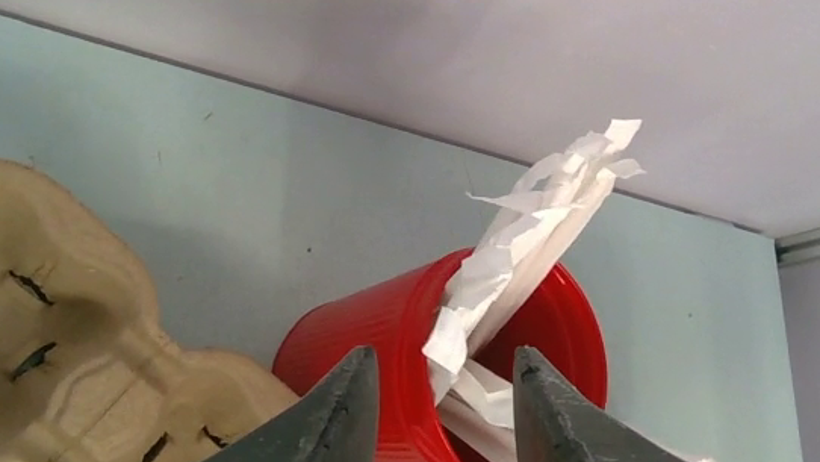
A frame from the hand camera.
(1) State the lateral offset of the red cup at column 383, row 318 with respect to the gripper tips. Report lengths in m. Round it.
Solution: Left by 0.03 meters.
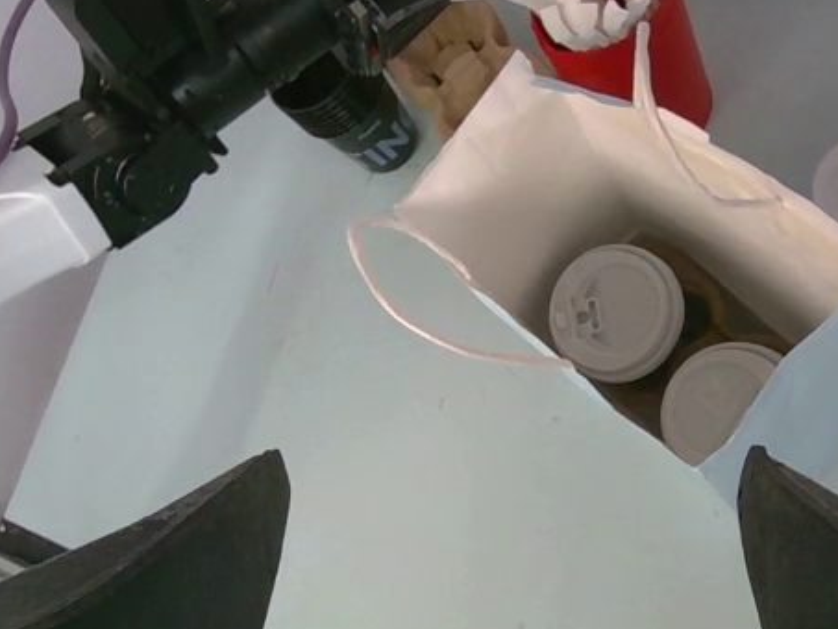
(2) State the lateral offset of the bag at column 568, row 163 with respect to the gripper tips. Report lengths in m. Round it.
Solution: Right by 0.03 meters.
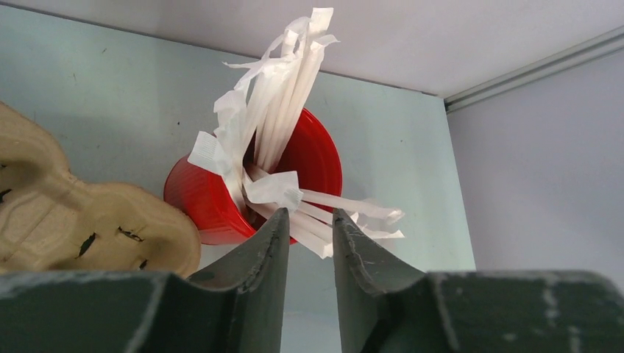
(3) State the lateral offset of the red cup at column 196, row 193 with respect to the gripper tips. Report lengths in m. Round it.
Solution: Left by 0.09 meters.
